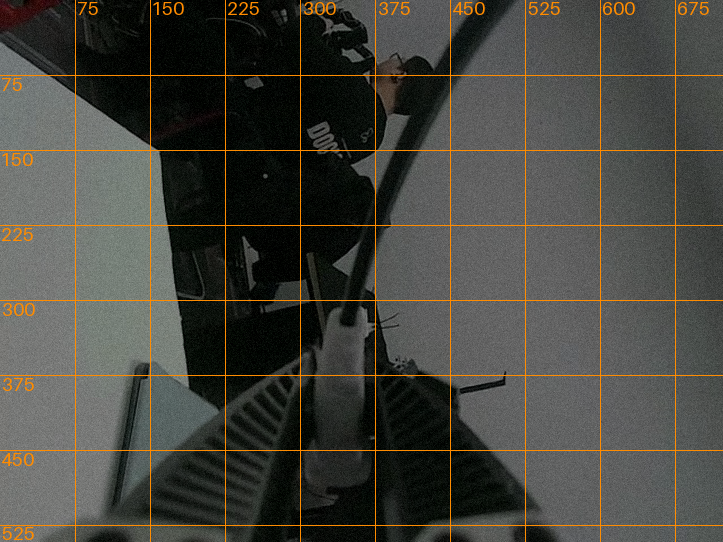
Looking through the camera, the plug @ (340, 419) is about 0.4 ft away.
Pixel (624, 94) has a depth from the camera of 8.4 ft.
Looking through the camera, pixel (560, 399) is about 7.9 ft away.
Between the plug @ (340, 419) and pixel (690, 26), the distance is 10.5 ft.
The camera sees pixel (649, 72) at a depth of 8.4 ft.
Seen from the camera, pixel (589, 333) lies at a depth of 7.9 ft.
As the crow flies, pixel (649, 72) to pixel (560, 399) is 5.5 ft.
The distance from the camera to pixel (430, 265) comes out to 8.5 ft.
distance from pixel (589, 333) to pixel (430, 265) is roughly 2.7 ft
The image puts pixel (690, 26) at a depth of 8.4 ft.
